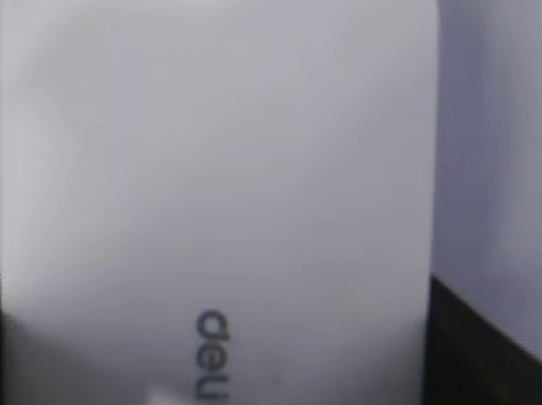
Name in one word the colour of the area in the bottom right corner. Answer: Black
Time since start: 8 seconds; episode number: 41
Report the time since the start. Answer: 8 seconds
How far off is the point near <213, 137> from whoever took this picture? Give it in metres. Leave out the unit. Answer: 0.093
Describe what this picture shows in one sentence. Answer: A blurry close-up shows a pale, whitish object with a rounded corner and dark sideways lettering, with a bluish-grey surface and a dark area to its right.
How far into the scene is the spot at <180, 208>, counting from the camera? Give it in metres. Leave out the unit. Answer: 0.093
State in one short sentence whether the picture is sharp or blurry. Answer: The picture is blurry.
